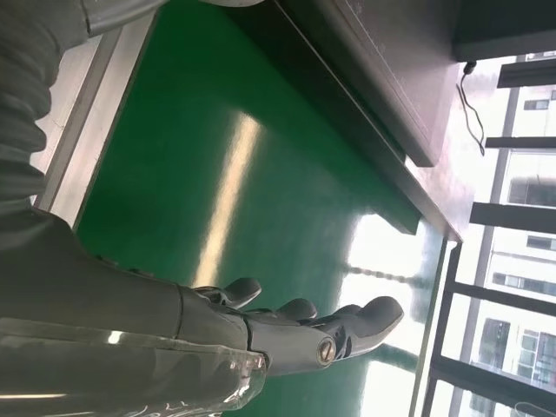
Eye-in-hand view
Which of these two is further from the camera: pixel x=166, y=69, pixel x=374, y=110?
Pixel x=374, y=110

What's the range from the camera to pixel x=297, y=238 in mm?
410 millimetres

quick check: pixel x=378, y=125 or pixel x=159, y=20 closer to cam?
Pixel x=159, y=20

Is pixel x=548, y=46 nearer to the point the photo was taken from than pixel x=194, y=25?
No

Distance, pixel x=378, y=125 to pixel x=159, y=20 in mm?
244 millimetres

